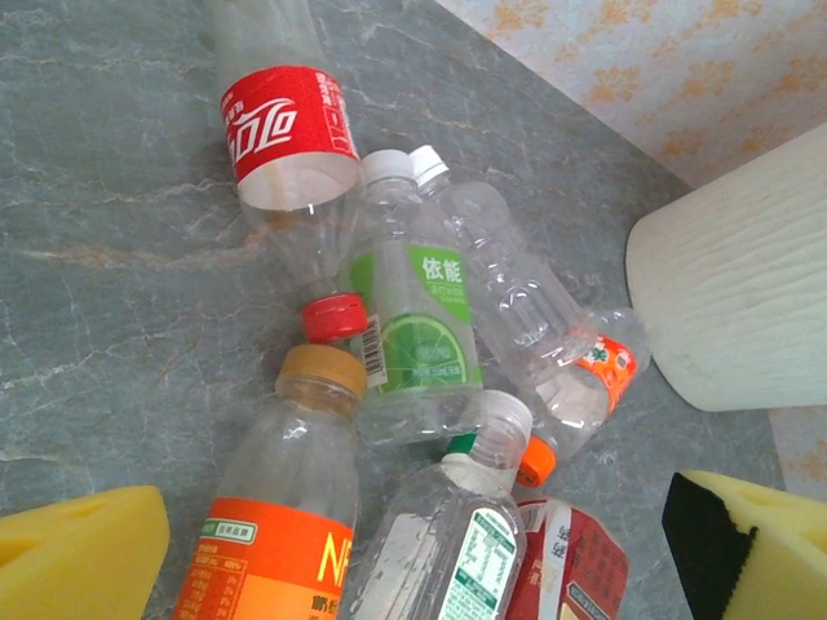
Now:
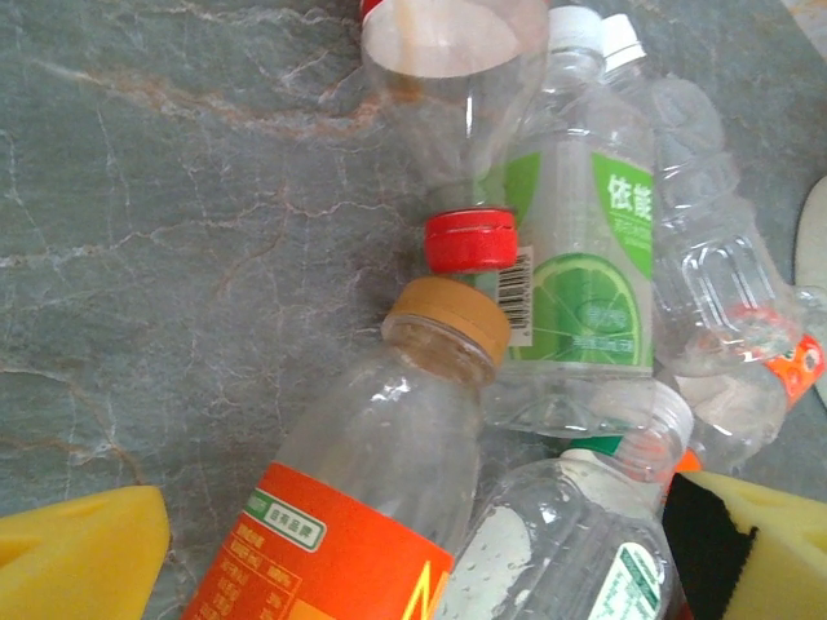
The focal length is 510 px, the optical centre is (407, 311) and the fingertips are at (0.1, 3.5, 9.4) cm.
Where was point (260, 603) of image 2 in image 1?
[223, 585]
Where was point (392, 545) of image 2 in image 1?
[303, 527]
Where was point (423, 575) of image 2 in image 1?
[328, 541]
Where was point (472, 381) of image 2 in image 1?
[343, 411]
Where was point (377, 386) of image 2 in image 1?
[279, 429]
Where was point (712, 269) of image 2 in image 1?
[520, 307]
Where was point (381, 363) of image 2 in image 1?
[279, 412]
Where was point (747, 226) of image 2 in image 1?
[536, 273]
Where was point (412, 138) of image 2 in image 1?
[285, 254]
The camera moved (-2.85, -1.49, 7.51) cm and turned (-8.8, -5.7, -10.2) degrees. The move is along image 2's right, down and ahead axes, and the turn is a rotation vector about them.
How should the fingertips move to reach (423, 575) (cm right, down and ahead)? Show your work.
Match in image 1: (328, 541)
Lens distortion: small
With the camera's turn undone = (328, 541) rotated by (8.8, 5.7, 10.2) degrees = (352, 438)
Shift in y = 438 − 575 = -137 px
Pixels from centre = 438 − 311 = 127 px
Depth = (focal length × move down − pixels from centre × move ahead) ÷ shift = (510 × (-1.49) − 127 × 7.51) ÷ (-137) = (-759.9 − 953.77) ÷ (-137) = -1713.67 ÷ (-137) = 12.5 cm
Right of the camera = (x − centre x) × depth ÷ focal length = (423 − 407) × 12.5 ÷ 510 = 0.4 cm
Down from the camera = (y − centre y) × depth ÷ focal length = (575 − 311) × 12.5 ÷ 510 = 6.5 cm
Offset = (right, down, depth) − fingertips = (0.4, 6.5, 12.5) − (0.1, 3.5, 9.4) = (0.3, 3.0, 3.1) cm
Would closing now pinch that exact spot? no
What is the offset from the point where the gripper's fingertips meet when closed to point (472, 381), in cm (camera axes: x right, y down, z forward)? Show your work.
Match in image 1: (343, 411)
Lens distortion: small
With the camera's turn undone = (343, 411) rotated by (8.8, 5.7, 10.2) degrees = (385, 323)
Shift in x = 385 − 472 = -87 px
Pixels from centre = 385 − 407 = -22 px
Depth = (focal length × move right − pixels from centre × move ahead) ÷ shift = (510 × (-2.85) − (-22) × 7.51) ÷ (-87) = (-1453.5 − (-165.22)) ÷ (-87) = -1288.28 ÷ (-87) = 14.8 cm
Right of the camera = (x − centre x) × depth ÷ focal length = (472 − 407) × 14.8 ÷ 510 = 1.9 cm
Down from the camera = (y − centre y) × depth ÷ focal length = (381 − 311) × 14.8 ÷ 510 = 2.0 cm
Offset = (right, down, depth) − fingertips = (1.9, 2.0, 14.8) − (0.1, 3.5, 9.4) = (1.8, -1.5, 5.4) cm
Would closing now pinch that exact spot? no
